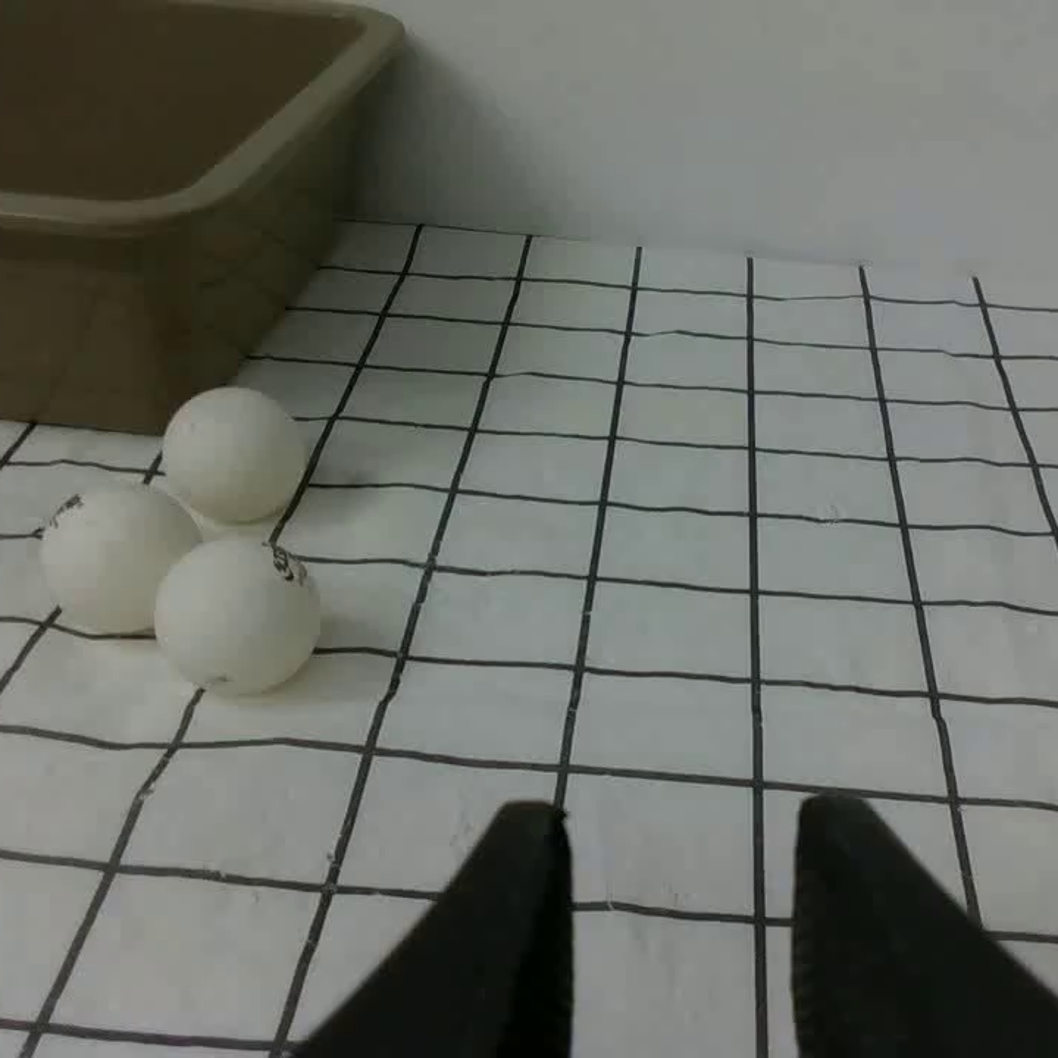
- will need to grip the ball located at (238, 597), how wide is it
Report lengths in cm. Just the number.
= 3.9
